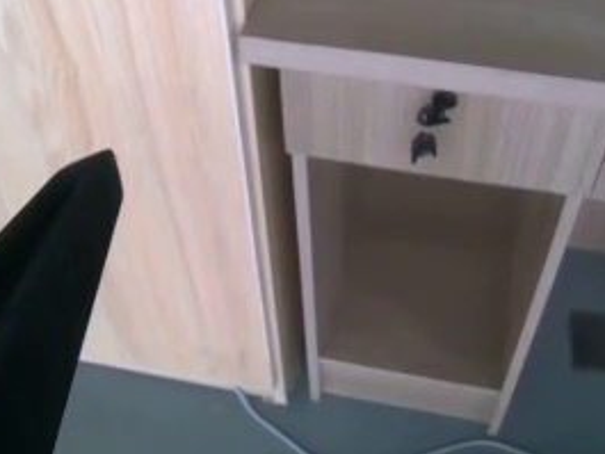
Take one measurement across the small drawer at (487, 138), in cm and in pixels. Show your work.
True span ≈ 26.6 cm
Edges: (284, 108), (602, 155)
Span in pixels = √((602 - 284)² + (155 - 108)²) = 321 px
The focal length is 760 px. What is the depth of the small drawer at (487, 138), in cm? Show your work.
Depth = focal length × true span / span in pixels = 760 × 26.6 / 321 = 63.0 cm
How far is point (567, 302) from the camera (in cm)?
113.5
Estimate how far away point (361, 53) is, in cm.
56.9
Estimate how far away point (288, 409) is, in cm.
103.7
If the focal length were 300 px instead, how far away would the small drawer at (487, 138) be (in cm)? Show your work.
Depth = focal length × true span / span in pixels = 300 × 26.6 / 321 = 24.9 cm
